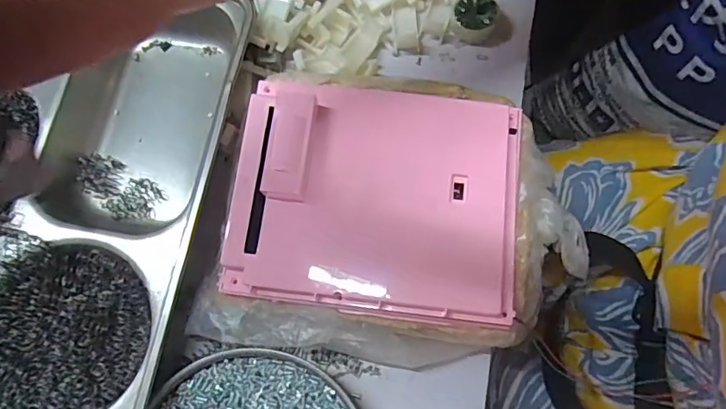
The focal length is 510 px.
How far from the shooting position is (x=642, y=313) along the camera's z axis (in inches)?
13.67

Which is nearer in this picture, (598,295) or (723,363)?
(723,363)

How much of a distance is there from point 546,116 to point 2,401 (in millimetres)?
1006

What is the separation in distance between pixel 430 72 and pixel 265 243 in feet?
0.577

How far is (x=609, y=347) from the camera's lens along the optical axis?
34.5cm

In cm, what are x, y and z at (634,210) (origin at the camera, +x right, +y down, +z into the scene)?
(20.2, 0.5, 37.7)

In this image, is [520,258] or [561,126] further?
[561,126]

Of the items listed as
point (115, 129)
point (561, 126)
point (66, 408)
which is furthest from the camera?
point (561, 126)

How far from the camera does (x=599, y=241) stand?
352mm

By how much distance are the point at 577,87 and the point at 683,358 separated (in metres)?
0.722

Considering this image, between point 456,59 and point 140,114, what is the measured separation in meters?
0.223

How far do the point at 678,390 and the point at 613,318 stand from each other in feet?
0.207

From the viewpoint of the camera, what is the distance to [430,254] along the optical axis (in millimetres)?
266

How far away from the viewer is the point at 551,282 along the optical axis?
392mm

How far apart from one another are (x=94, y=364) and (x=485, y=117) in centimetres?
26.1

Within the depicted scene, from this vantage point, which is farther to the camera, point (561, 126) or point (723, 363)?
point (561, 126)

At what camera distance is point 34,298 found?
0.291m

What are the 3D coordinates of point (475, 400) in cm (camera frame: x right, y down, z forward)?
(6.8, 11.8, 30.8)

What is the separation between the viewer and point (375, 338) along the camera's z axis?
0.944 ft

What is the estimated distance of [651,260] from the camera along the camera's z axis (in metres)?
0.353

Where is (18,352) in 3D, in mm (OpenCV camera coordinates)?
(-187, 80, 283)

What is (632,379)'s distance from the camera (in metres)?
0.339

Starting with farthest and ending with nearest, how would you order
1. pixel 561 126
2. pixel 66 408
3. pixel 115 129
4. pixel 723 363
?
pixel 561 126, pixel 115 129, pixel 66 408, pixel 723 363
